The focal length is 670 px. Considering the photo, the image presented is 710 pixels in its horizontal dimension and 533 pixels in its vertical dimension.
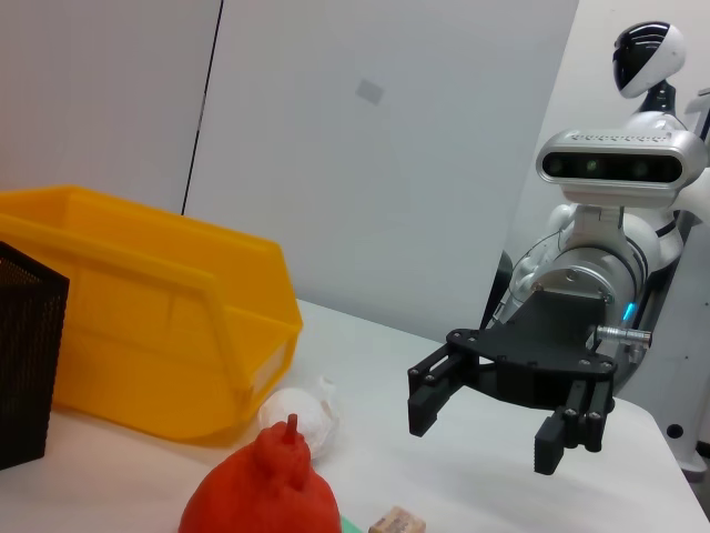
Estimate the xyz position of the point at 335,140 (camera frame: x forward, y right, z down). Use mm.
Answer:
(818, -14, -156)

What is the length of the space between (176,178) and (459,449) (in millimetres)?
486

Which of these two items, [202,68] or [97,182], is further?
[202,68]

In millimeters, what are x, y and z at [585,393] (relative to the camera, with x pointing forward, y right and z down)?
(350, 122, 64)

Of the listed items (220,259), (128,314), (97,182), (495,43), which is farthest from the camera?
(495,43)

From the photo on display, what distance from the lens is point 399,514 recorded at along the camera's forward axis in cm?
40.4

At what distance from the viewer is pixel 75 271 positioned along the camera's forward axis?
423 mm

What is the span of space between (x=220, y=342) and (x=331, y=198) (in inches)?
17.37

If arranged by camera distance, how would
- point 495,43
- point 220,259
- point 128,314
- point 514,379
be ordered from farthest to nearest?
1. point 495,43
2. point 220,259
3. point 128,314
4. point 514,379

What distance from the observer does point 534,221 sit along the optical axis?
2398 mm

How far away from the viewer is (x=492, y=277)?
2.751ft

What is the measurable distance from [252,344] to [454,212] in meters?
0.371

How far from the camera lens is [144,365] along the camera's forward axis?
0.431 meters

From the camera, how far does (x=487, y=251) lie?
32.60 inches

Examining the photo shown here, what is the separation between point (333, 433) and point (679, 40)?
5.753ft

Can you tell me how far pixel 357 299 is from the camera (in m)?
0.858

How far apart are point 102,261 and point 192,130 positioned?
1.461 feet

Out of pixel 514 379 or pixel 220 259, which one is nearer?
pixel 514 379

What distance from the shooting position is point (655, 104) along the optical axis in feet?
6.163

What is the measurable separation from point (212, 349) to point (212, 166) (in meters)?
0.469

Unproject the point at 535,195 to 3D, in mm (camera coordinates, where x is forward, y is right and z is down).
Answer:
(2382, 659, -258)

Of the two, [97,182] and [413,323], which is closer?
[97,182]

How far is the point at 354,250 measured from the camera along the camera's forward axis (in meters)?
0.844
